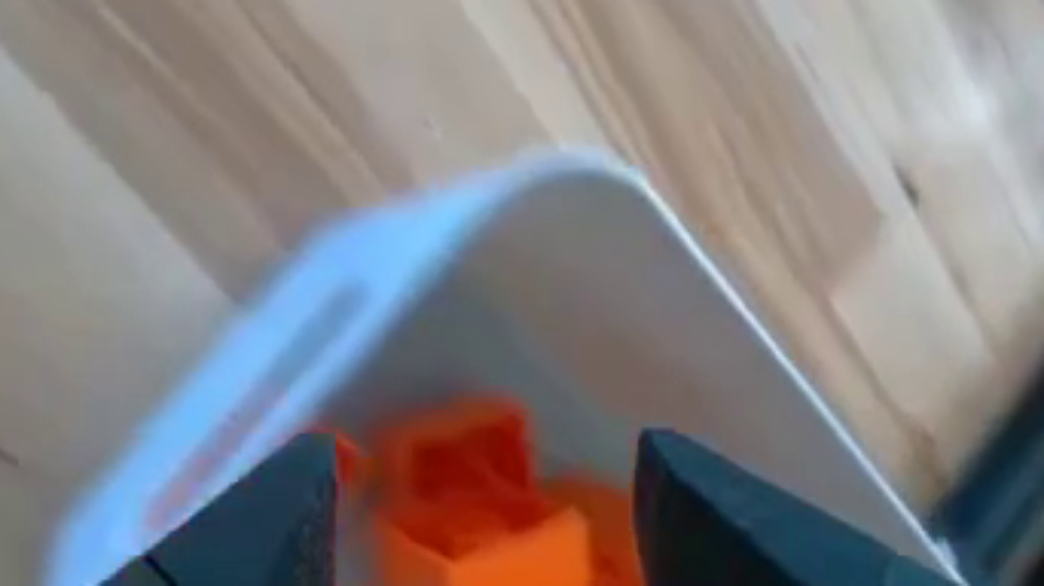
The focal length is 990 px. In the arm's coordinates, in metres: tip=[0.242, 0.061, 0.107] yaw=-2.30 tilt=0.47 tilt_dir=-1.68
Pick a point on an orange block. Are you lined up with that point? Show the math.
Orange block: pixel (474, 560)
Going straight down, the gripper lands at: (261, 351)
Gap right in the image ≈ 0.032 m
Gap up in the image ≈ -0.037 m
Image right, in the arm's axes = (cos(yaw), sin(yaw)) = (cos(-2.30), sin(-2.30)) = (-0.666, -0.746)
Image up, in the arm's axes = (-sin(yaw), cos(yaw)) = (0.746, -0.666)
Move = gap right × image right + gap up × image up = 0.032 × (-0.666, -0.746) + (-0.037) × (0.746, -0.666) = (-0.049, 0.001) m
Target = tip + move = (0.242, 0.061) + (-0.049, 0.001) = (0.193, 0.062) m
Length of the move = √((-0.049)² + 0.001²) = 0.049 m
Lined up (within 0.02 m)? 0.049 ≥ 0.02, so no
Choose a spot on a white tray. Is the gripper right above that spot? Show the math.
White tray: pixel (416, 273)
Going straight down, the gripper lands at: (261, 351)
Gap right in the image ≈ 0.008 m
Gap up in the image ≈ 0.019 m
Image right, in the arm's axes = (cos(yaw), sin(yaw)) = (cos(-2.30), sin(-2.30)) = (-0.666, -0.746)
Image up, in the arm's axes = (-sin(yaw), cos(yaw)) = (0.746, -0.666)
Move = gap right × image right + gap up × image up = 0.008 × (-0.666, -0.746) + 0.019 × (0.746, -0.666) = (0.009, -0.019) m
Target = tip + move = (0.242, 0.061) + (0.009, -0.019) = (0.251, 0.042) m
Length of the move = √(0.009² + (-0.019)²) = 0.021 m
Lined up (within 0.02 m)? 0.021 ≥ 0.02, so no
